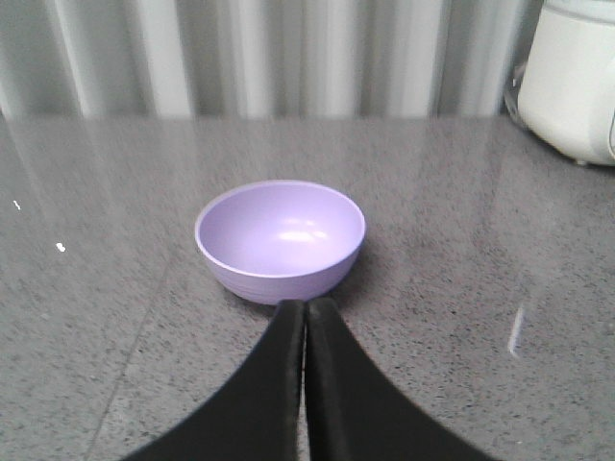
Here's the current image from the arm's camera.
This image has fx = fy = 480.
> Distance, please: fingertips to the round lavender bowl.
a. 5 cm
b. 31 cm
c. 9 cm
d. 16 cm
b
